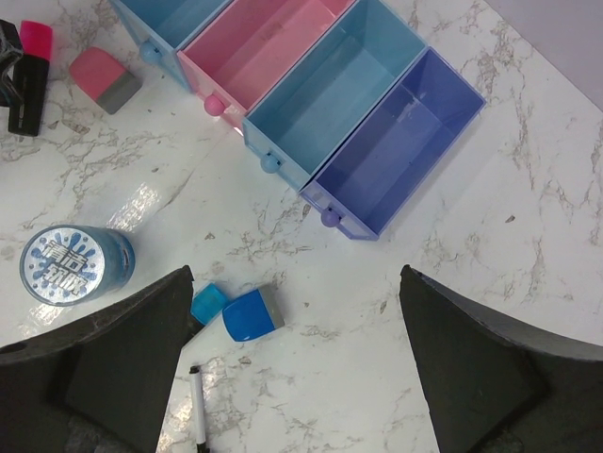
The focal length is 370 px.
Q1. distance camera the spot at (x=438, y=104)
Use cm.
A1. 38.1

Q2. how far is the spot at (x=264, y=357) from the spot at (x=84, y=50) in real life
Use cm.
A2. 35.2

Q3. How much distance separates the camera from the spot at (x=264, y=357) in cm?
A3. 36.8

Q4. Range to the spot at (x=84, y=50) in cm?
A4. 36.0

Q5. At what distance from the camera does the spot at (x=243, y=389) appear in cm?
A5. 36.4

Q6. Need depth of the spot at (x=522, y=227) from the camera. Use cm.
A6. 40.9

